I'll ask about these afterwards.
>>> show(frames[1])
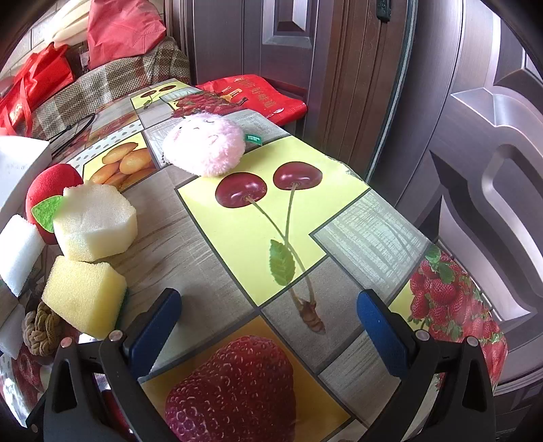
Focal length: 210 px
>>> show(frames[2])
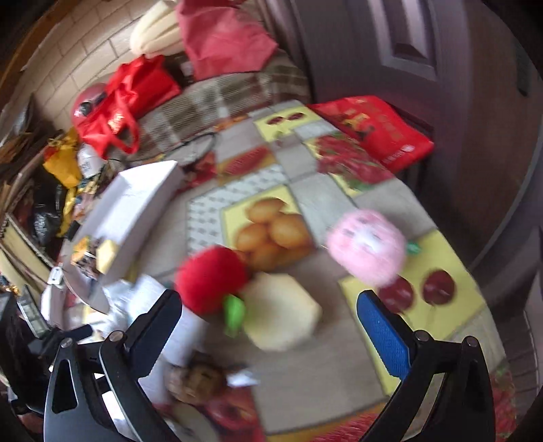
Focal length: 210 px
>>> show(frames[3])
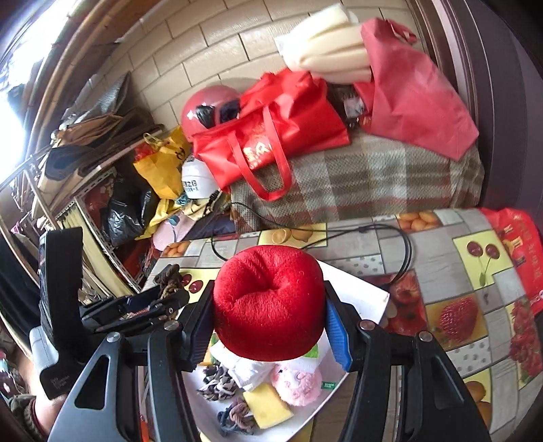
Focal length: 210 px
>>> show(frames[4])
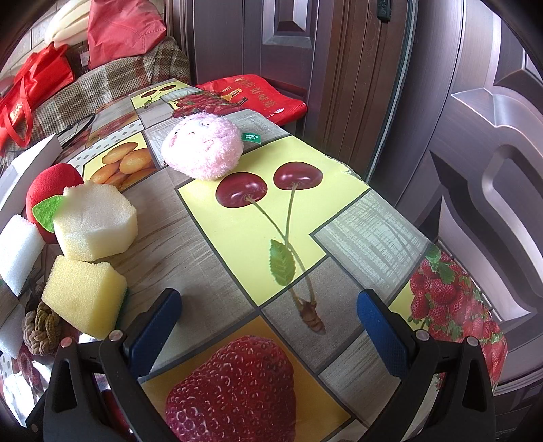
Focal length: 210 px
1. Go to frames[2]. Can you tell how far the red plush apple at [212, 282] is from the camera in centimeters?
About 16.3 cm from the camera.
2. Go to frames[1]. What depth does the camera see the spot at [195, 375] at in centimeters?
Maybe 8.4 cm.
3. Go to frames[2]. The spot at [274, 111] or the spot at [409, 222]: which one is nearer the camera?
Closer: the spot at [409, 222]
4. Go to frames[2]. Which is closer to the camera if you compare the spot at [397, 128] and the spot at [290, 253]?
The nearer one is the spot at [290, 253].
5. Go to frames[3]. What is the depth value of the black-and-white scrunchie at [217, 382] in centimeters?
That's 22.1 cm.
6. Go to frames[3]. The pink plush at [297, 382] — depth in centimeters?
The camera is 19.2 cm from the pink plush at [297, 382].
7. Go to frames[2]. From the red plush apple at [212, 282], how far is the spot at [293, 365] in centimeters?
It's about 9.9 cm.
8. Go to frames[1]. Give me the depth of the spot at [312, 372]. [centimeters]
Somewhere near 8.7 cm.
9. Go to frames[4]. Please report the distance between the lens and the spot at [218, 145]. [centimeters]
Estimated at 13.8 cm.
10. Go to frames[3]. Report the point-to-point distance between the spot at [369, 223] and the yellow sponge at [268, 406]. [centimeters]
It's about 38.8 cm.
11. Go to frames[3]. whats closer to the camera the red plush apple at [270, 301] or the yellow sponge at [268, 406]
The red plush apple, by the look of it.
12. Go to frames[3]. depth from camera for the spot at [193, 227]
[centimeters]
The camera is 71.7 cm from the spot at [193, 227].
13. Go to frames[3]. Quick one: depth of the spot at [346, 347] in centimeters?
Roughly 6.6 cm.
